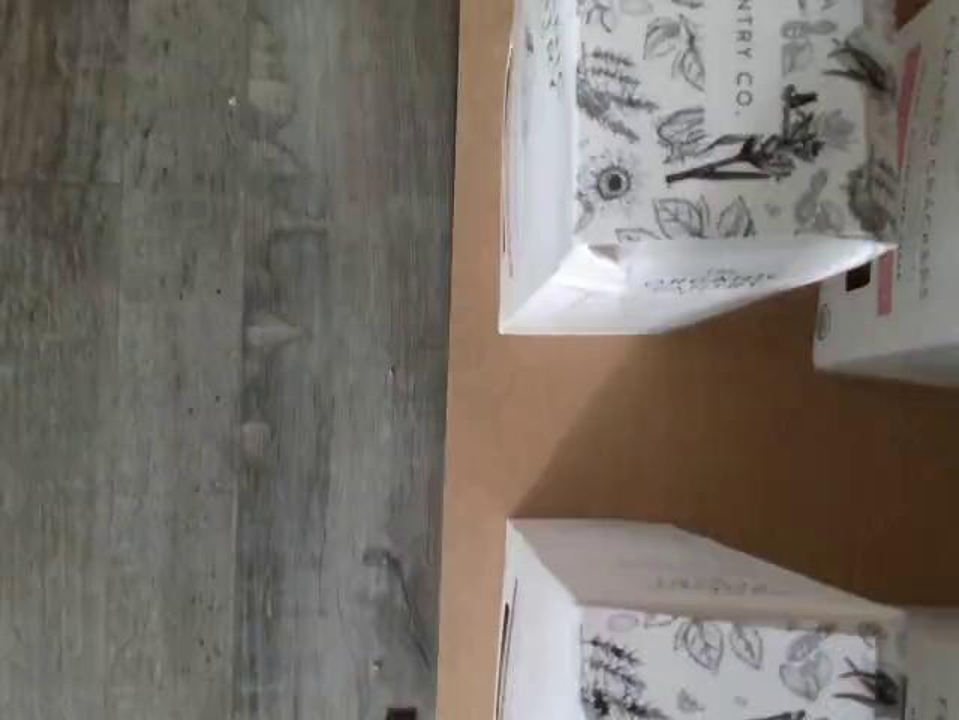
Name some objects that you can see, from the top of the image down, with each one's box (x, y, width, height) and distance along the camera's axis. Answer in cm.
1. white floral box: [500, 0, 398, 333]; 17.2 cm
2. white floral box: [496, 520, 412, 200]; 16.8 cm

